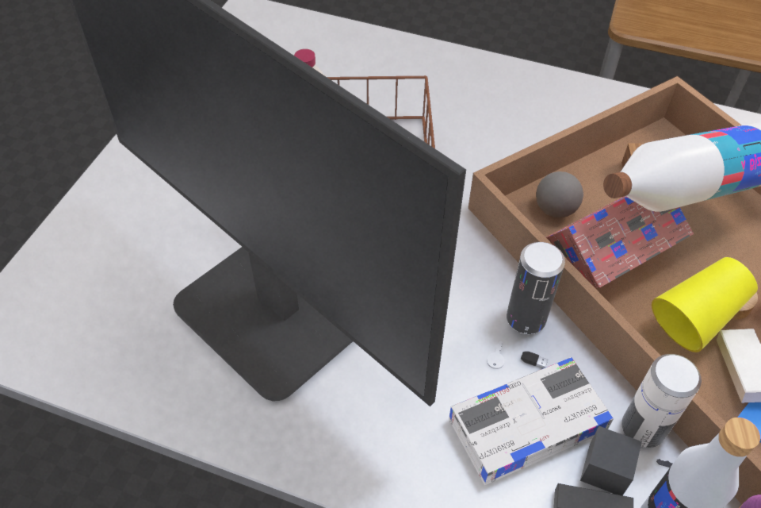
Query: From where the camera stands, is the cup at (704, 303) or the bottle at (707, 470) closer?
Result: bottle
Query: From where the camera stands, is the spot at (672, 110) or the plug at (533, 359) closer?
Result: plug at (533, 359)
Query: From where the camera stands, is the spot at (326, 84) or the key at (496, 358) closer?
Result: spot at (326, 84)
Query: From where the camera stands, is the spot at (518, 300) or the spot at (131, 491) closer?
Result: spot at (518, 300)
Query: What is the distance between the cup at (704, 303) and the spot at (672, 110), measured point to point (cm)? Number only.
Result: 42.9
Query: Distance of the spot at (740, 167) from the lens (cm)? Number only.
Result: 100.2
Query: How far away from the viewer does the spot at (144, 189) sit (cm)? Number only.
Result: 117.5
